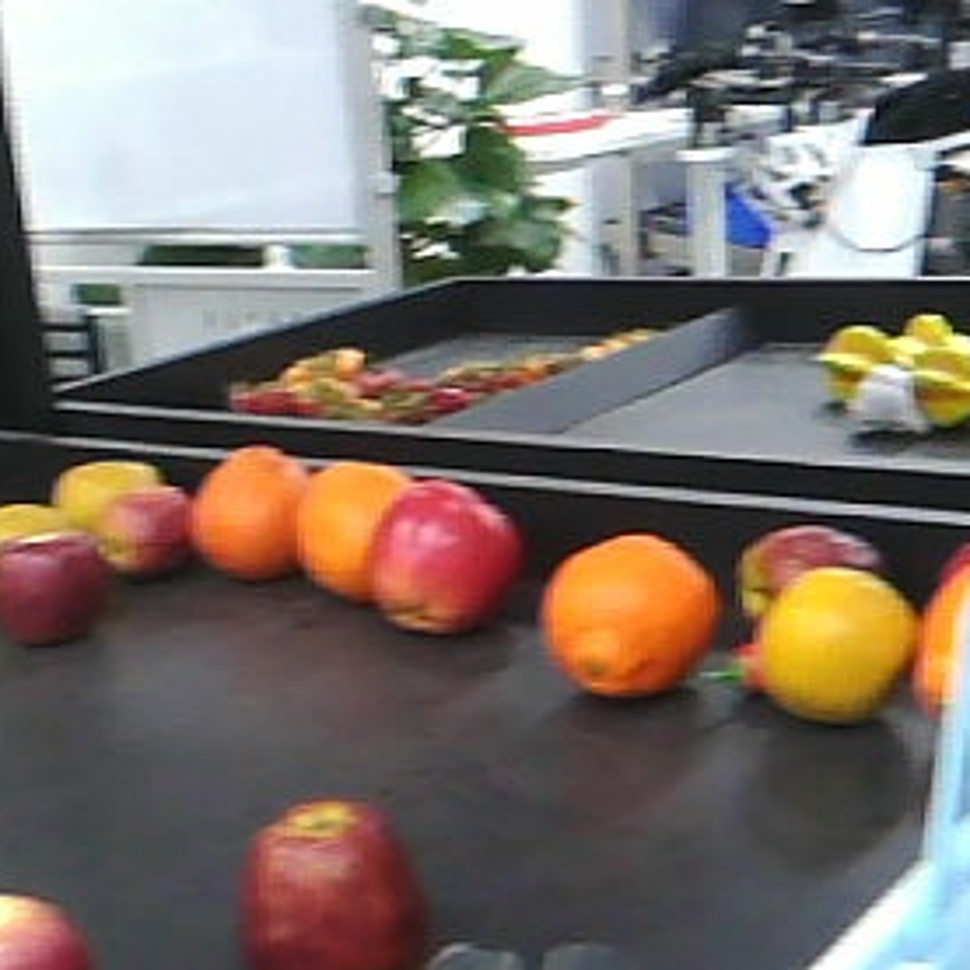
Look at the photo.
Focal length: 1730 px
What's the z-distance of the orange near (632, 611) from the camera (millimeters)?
940 millimeters
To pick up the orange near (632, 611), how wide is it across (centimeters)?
9.4 centimeters
